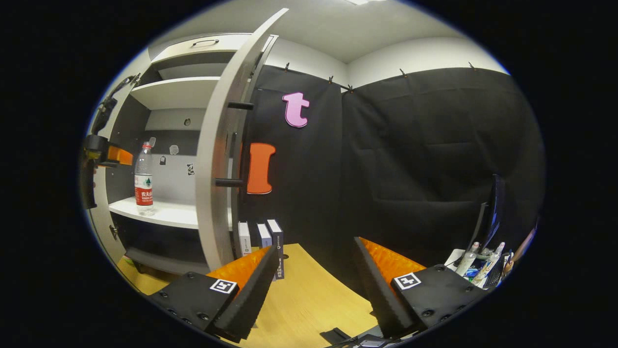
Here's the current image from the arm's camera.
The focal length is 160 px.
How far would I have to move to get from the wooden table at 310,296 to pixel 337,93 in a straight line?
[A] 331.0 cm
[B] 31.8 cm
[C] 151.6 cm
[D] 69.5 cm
[C] 151.6 cm
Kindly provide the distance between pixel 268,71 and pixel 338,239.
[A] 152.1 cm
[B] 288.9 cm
[A] 152.1 cm
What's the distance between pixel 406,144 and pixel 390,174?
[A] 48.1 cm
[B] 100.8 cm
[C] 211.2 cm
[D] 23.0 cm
[D] 23.0 cm
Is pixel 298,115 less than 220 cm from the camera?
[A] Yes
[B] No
[A] Yes
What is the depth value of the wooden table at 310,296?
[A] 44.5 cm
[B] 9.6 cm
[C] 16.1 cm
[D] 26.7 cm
[A] 44.5 cm
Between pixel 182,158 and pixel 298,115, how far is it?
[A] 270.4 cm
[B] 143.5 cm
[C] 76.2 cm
[C] 76.2 cm
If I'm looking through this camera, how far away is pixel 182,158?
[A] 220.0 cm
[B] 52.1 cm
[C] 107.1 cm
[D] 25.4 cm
[B] 52.1 cm
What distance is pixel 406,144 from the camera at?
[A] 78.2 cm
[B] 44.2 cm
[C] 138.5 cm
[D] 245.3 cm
[A] 78.2 cm
